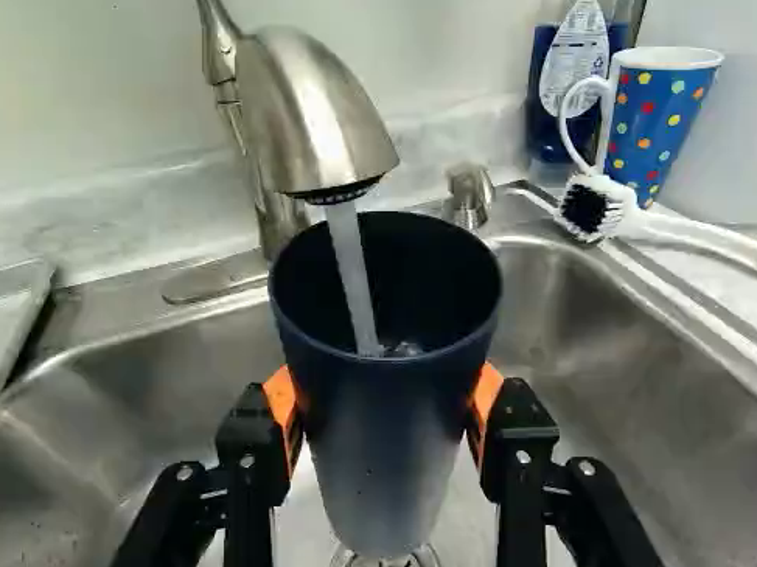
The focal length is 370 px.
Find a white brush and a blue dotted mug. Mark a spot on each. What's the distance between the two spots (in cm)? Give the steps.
White brush: pixel (600, 208), depth ~ 33.9 cm
Blue dotted mug: pixel (655, 89), depth ~ 31.9 cm
Gap across the image ~ 10.7 cm
Depth gap = 33.9 - 31.9 = 2.0 cm
Total distance = sqrt(gap across the image**2 + depth gap**2) = sqrt(10.7**2 + 2.0**2) = 10.9 cm
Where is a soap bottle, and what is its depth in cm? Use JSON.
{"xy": [582, 22], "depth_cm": 35.7}
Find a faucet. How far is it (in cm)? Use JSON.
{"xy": [310, 135], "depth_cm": 12.7}
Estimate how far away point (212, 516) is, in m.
0.12
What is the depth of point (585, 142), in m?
0.41
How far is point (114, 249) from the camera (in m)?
0.40
